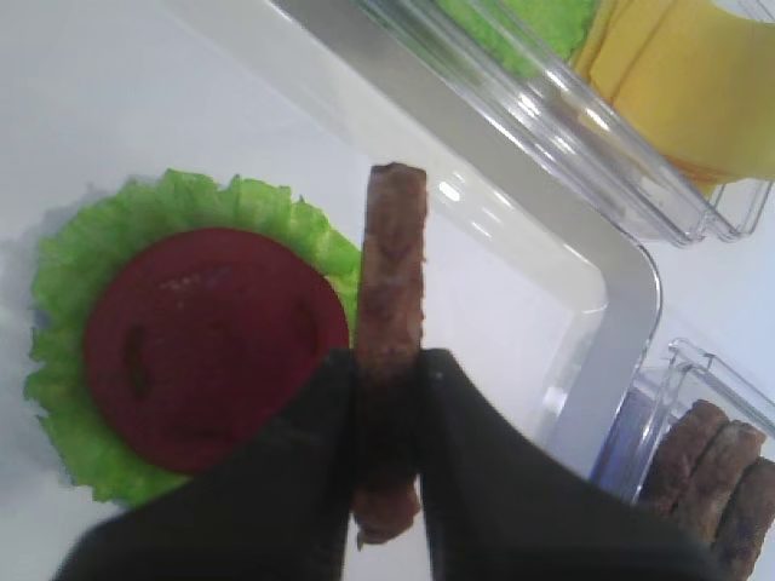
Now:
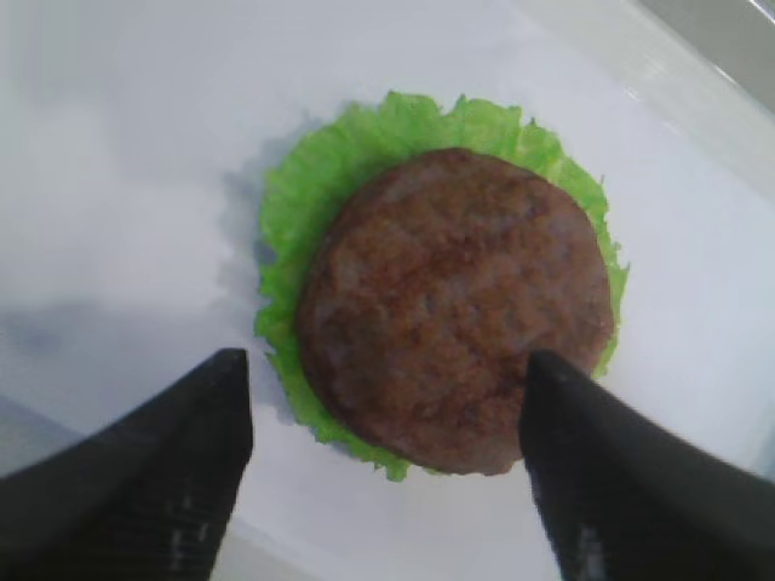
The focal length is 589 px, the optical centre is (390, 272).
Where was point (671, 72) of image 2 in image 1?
[425, 160]
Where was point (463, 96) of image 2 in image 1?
[237, 175]
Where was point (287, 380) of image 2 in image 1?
[61, 441]
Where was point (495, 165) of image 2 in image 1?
[264, 235]
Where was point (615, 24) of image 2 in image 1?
[378, 120]
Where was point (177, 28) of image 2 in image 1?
out of view
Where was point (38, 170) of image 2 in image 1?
out of view
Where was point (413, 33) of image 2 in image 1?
[198, 118]
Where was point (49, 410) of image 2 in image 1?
out of view
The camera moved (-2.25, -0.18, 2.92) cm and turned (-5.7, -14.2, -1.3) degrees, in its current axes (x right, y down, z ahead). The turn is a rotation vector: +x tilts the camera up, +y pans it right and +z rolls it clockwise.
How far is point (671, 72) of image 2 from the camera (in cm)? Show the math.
Same point in image 1: (425, 160)
Lens distortion: small
Without the rotation = (425, 160) rotated by (5.7, 14.2, 1.3) degrees = (583, 93)
Shift in x = 583 - 671 = -88 px
Pixels from centre = 583 - 390 = 193 px
Depth = (focal length · move right - pixels from centre · move ahead) / shift = (589 · (-2.25) - 193 · 2.92) / (-88) = (-1325.25 - 563.56) / (-88) = -1888.81 / (-88) = 21.5 cm
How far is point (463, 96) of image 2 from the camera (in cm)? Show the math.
Same point in image 1: (237, 175)
Lens distortion: small
Without the rotation = (237, 175) rotated by (5.7, 14.2, 1.3) degrees = (388, 116)
Shift in x = 388 - 463 = -75 px
Pixels from centre = 388 - 390 = -2 px
Depth = (focal length · move right - pixels from centre · move ahead) / shift = (589 · (-2.25) - (-2) · 2.92) / (-75) = (-1325.25 - (-5.84)) / (-75) = -1319.41 / (-75) = 17.6 cm
